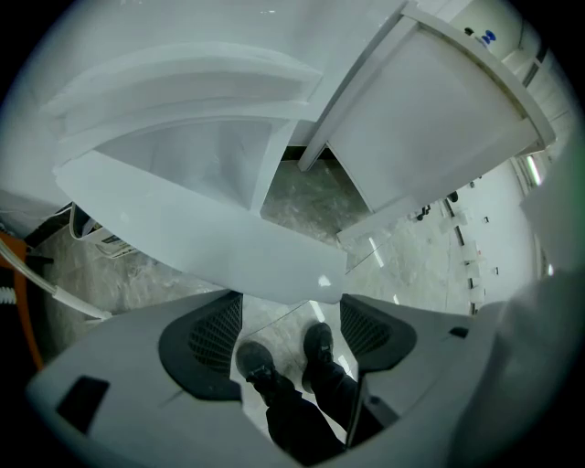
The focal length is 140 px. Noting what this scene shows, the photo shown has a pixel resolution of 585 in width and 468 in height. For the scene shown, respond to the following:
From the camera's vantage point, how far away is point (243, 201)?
1.324 ft

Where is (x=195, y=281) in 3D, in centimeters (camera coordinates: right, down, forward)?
(-29.5, 15.6, 35.3)

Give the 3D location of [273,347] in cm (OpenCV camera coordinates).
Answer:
(-6.1, 38.5, 36.7)

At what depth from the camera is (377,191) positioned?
16.75 inches

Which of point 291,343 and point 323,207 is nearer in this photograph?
point 291,343

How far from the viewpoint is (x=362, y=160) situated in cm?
43.3

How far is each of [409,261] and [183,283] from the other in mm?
1262

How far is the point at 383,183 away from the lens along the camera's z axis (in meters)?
0.396

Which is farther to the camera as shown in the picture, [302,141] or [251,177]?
[302,141]

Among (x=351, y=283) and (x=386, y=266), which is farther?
(x=386, y=266)

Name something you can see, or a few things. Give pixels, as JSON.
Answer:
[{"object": "cabinet door", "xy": [211, 242]}]

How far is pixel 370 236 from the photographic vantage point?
71.3 centimetres

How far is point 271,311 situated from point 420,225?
5.138 feet

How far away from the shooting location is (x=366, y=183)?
1.482 ft

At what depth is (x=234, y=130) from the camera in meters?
0.275

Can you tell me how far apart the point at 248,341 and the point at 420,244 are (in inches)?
55.72

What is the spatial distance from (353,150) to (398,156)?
173 mm

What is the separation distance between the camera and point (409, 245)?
2.826 ft
